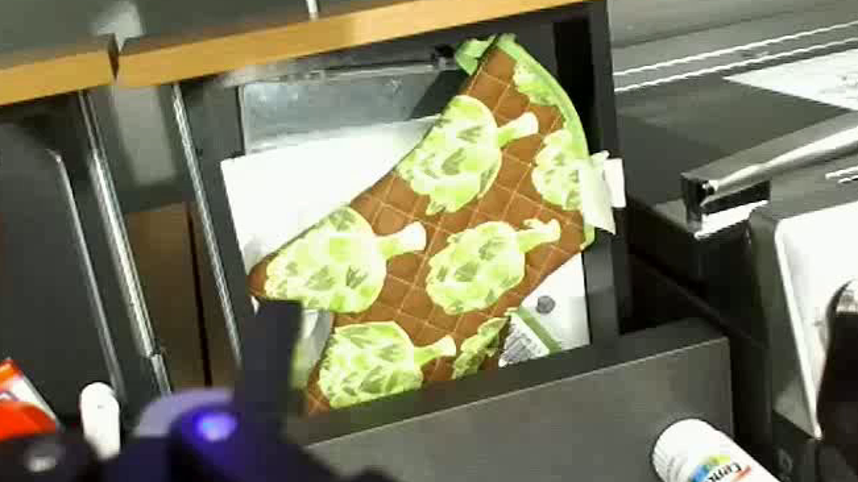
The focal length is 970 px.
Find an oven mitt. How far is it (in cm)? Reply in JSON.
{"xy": [430, 254], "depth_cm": 66.7}
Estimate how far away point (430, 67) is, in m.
0.668
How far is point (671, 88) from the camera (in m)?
1.142
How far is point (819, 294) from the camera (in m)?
0.589
